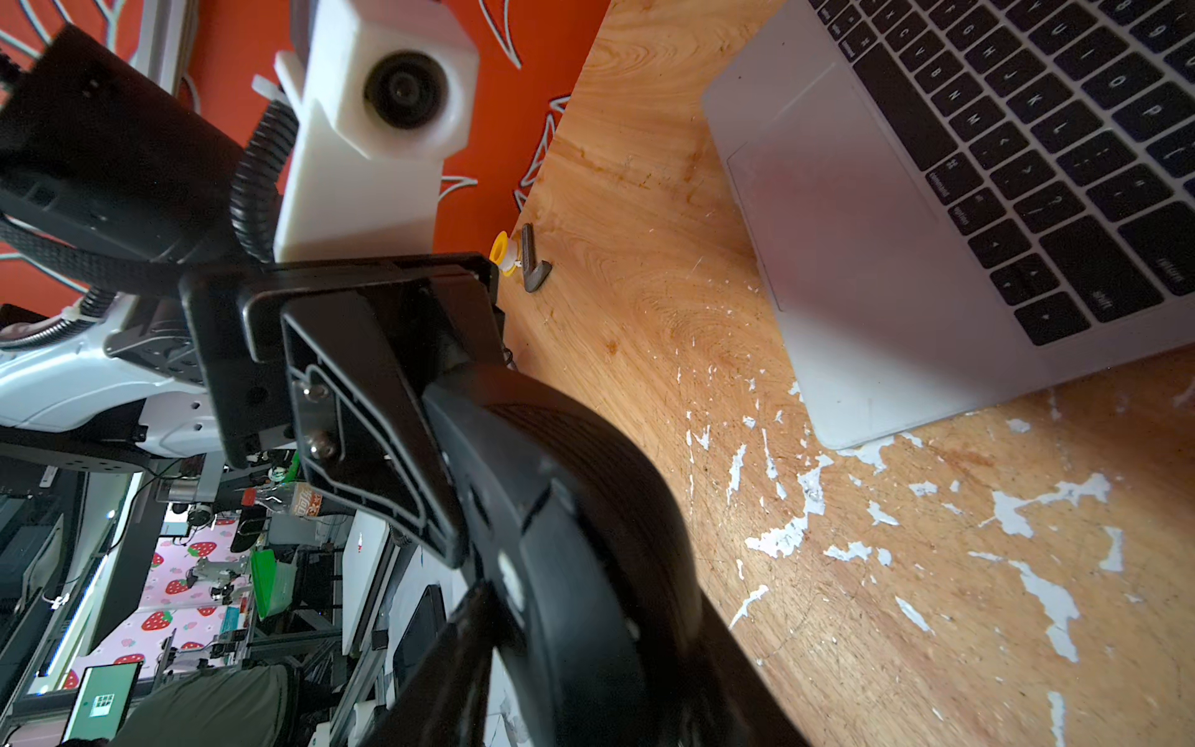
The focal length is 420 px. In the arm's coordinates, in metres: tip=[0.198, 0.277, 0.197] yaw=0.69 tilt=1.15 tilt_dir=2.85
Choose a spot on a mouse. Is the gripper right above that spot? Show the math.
Mouse: at (581, 486)
Going straight down, the gripper lands at: (885, 581)
Gap right in the image ≈ 0.028 m (measured parallel to the ground, though from here the point appears left of the landing spot)
Gap up in the image ≈ 0.018 m
Image right, in the arm's axes = (cos(yaw), sin(yaw)) = (cos(0.69), sin(0.69)) = (0.771, 0.637)
Image up, in the arm's axes = (-sin(yaw), cos(yaw)) = (-0.637, 0.771)
Move = gap right × image right + gap up × image up = 0.028 × (0.771, 0.637) + 0.018 × (-0.637, 0.771) = (0.010, 0.032) m
New position = tip + move = (0.198, 0.277) + (0.010, 0.032) = (0.208, 0.309) m
Distance to move = √(0.010² + 0.032²) = 0.034 m
Lined up (within 0.02 m)? 0.034 ≥ 0.02, so no
